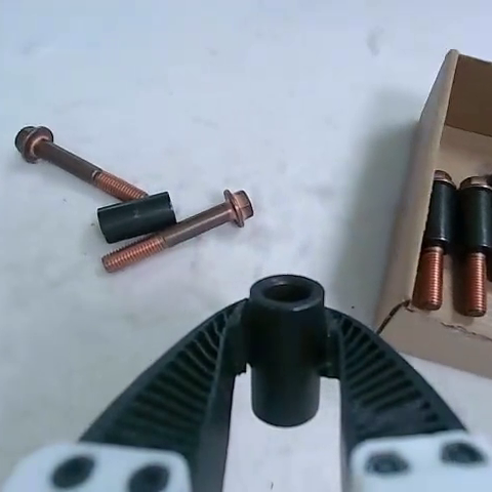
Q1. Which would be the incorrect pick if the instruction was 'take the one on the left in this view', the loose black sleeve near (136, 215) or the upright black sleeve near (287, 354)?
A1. The upright black sleeve

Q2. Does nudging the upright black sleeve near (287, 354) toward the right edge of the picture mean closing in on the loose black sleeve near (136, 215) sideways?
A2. No

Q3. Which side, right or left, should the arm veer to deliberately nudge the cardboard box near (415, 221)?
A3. Right

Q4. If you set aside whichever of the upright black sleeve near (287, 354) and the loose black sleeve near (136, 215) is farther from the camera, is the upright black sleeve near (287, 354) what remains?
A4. Yes

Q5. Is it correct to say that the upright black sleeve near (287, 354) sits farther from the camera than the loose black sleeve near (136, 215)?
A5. No

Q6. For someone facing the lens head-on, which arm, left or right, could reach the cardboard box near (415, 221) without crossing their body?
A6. Left

